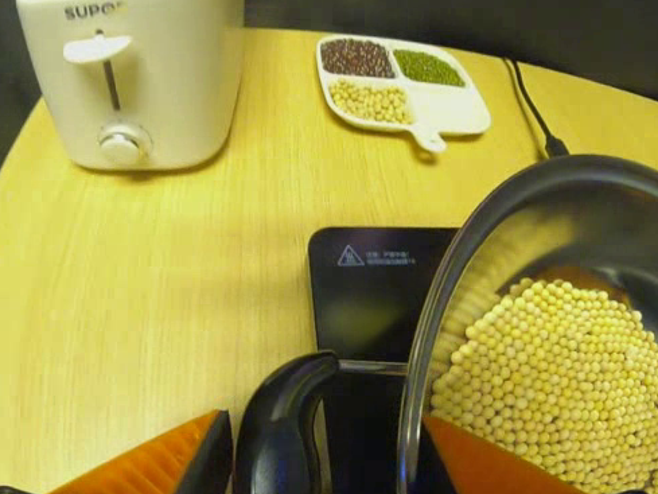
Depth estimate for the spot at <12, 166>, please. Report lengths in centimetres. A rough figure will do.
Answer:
about 26 cm
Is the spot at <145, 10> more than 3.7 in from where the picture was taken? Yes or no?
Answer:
yes
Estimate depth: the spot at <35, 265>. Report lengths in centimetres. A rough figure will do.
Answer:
about 22 cm
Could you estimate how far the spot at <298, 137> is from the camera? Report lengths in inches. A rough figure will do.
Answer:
about 13 in
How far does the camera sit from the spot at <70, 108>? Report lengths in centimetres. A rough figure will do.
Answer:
about 21 cm
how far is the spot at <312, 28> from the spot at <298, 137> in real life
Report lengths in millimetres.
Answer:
about 197 mm
